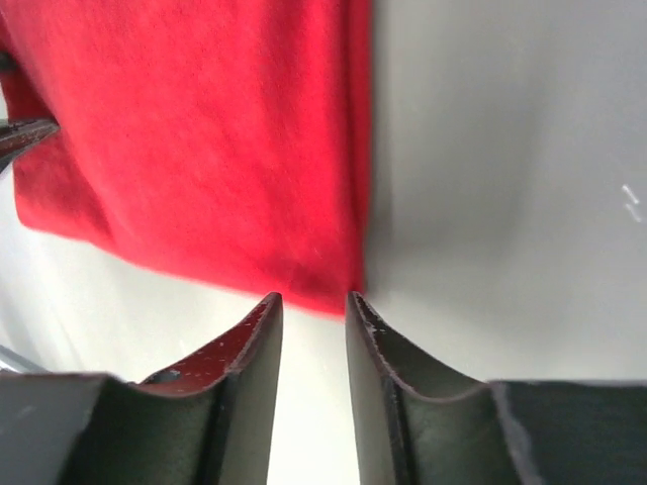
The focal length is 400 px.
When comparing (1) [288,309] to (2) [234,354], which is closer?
(2) [234,354]

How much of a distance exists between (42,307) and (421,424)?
1.349ft

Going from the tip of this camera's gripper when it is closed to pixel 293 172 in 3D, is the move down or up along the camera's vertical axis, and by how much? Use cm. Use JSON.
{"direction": "up", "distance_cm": 4.6}

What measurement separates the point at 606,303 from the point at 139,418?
0.436 ft

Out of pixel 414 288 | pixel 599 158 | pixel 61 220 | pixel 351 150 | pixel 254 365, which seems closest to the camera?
pixel 254 365

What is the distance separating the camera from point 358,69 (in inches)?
4.70

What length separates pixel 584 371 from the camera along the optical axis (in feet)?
0.432

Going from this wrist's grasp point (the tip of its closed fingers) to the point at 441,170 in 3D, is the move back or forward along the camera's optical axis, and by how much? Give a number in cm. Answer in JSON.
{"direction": "back", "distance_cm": 2.2}

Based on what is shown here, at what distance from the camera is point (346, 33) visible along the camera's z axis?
114 mm

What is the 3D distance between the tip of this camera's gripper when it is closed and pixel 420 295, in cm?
4.1

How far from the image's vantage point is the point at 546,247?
121 millimetres

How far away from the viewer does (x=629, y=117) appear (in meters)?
0.098

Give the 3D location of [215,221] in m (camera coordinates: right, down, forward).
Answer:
(-0.045, -0.010, 0.166)

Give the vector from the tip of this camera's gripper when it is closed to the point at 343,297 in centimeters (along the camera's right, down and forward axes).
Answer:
(1.1, 0.0, 0.5)

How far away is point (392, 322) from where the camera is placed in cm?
16.3

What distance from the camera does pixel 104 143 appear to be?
181 mm

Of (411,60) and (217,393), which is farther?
(411,60)

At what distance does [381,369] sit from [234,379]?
29mm

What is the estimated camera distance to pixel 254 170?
14.7 centimetres

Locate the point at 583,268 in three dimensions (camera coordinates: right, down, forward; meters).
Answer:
(0.079, 0.007, 0.118)

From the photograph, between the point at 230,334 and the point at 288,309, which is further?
the point at 288,309

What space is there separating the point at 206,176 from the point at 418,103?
86mm

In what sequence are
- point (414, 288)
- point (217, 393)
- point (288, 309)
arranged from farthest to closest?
point (288, 309) > point (414, 288) > point (217, 393)

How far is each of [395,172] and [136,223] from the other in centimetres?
12.6

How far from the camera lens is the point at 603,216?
0.361 feet

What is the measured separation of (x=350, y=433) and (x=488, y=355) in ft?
0.319

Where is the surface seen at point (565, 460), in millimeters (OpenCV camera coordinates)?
(19, 16, 30)
